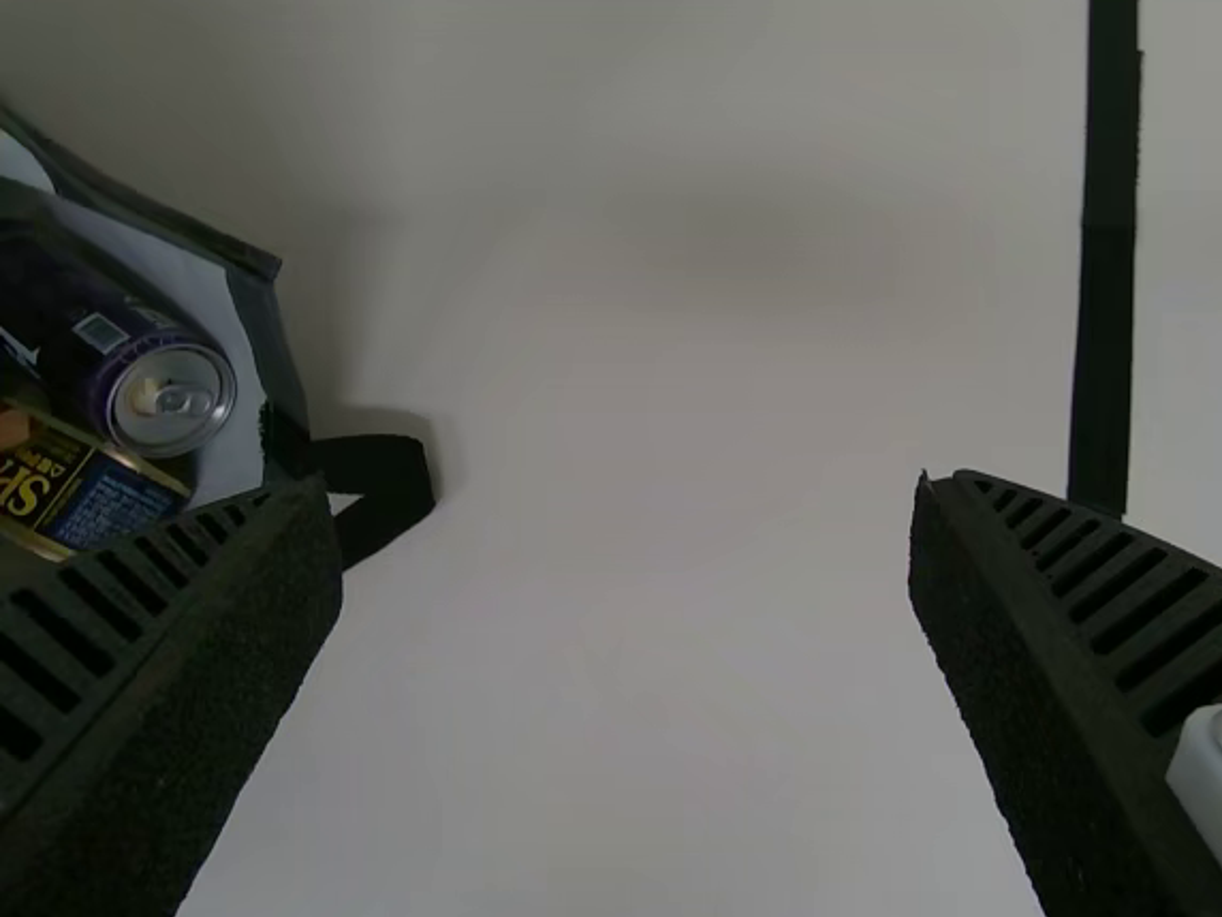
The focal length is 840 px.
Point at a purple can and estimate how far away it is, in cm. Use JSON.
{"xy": [154, 387], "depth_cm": 35.2}
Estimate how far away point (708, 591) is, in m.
0.32
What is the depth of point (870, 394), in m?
0.32
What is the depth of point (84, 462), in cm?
34.4
